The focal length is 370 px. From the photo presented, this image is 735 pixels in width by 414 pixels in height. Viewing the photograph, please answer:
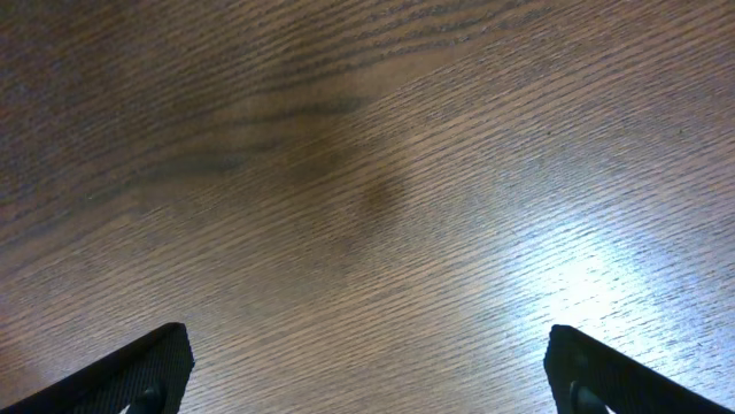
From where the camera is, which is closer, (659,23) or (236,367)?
(659,23)

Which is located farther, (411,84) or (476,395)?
(476,395)

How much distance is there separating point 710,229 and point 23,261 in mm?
287

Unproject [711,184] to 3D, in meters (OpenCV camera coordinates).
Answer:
(0.135, -0.008, 0.144)

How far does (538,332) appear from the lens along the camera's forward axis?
158mm

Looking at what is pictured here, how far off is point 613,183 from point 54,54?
0.737 feet

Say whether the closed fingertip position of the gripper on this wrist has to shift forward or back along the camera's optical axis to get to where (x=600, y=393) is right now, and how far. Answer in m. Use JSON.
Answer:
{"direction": "back", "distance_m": 0.021}

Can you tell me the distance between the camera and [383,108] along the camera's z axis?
0.143 meters

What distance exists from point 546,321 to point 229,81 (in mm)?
162

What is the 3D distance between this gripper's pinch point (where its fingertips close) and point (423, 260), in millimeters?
65

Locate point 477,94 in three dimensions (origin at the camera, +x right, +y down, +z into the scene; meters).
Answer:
(0.043, -0.042, 0.141)

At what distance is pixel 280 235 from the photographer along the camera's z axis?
0.154 meters

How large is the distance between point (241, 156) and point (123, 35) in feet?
0.209

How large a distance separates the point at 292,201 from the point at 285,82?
4.7 cm

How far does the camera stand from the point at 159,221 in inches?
6.10

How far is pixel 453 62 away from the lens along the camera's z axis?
139 millimetres

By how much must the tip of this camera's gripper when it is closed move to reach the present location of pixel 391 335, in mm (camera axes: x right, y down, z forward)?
(12, 21, 66)

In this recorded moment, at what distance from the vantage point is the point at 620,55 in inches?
5.37

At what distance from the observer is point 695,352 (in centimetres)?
15.6

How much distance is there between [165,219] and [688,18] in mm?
213

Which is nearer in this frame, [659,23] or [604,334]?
[659,23]

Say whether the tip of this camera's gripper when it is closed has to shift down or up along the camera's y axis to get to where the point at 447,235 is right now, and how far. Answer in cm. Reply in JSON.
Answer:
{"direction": "up", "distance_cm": 2.3}

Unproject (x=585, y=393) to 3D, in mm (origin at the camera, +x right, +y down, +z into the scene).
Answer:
(47, 40, 79)

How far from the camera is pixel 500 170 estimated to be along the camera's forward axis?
0.146 meters

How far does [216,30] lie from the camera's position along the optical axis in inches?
5.51
